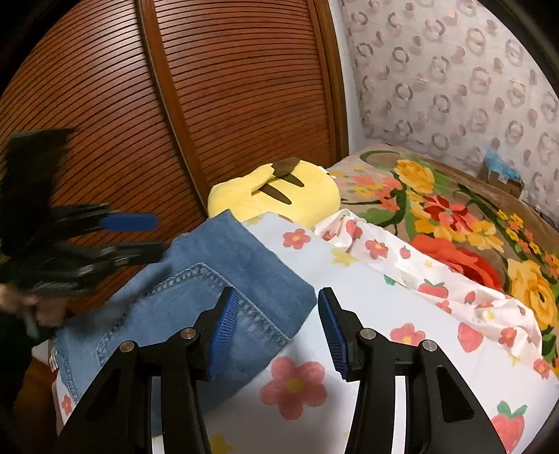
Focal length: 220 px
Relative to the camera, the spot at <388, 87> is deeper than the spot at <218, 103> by 55 centimetres.
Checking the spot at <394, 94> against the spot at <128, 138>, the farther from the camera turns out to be the spot at <394, 94>.
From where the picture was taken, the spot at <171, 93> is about 53 centimetres away.
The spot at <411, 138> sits 134 centimetres from the camera.
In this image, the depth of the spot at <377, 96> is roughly 132 centimetres.
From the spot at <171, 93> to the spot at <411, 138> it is 166 centimetres.
